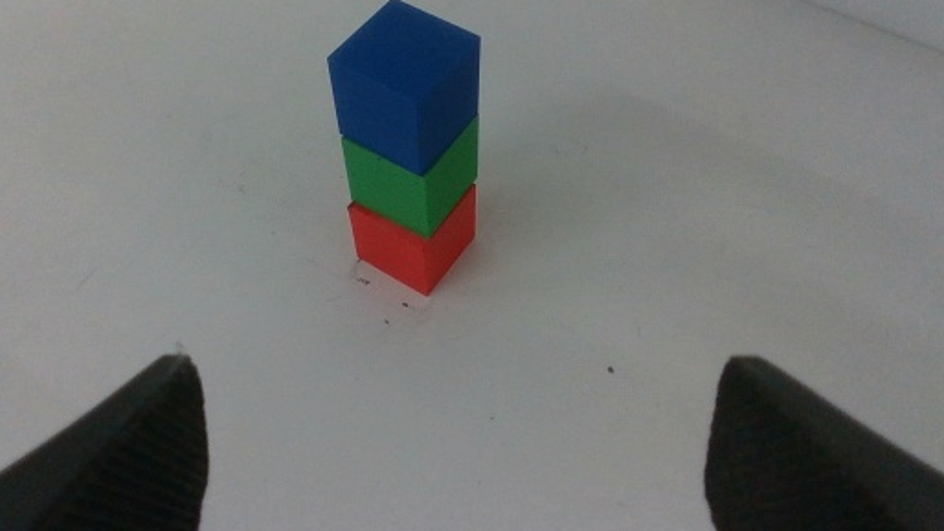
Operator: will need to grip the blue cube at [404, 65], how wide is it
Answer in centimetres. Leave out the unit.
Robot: 7.2
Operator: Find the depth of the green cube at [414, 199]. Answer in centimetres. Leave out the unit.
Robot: 40.7
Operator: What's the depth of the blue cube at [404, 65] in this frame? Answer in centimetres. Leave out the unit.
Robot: 36.2
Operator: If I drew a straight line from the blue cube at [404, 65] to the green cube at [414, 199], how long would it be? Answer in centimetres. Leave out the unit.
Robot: 7.4
